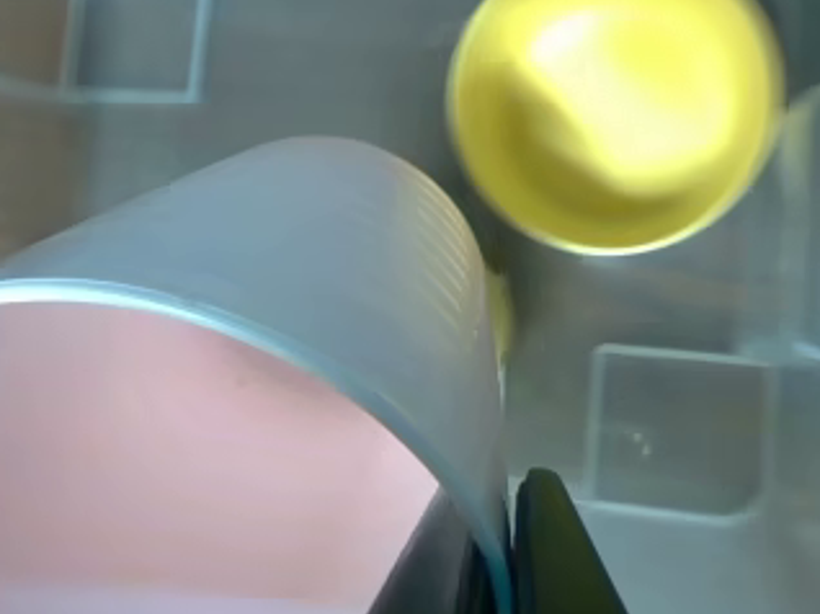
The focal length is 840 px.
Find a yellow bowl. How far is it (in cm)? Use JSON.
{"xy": [617, 55], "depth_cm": 34.4}
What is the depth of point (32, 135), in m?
0.429
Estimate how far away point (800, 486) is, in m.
0.349
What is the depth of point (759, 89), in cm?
30.3
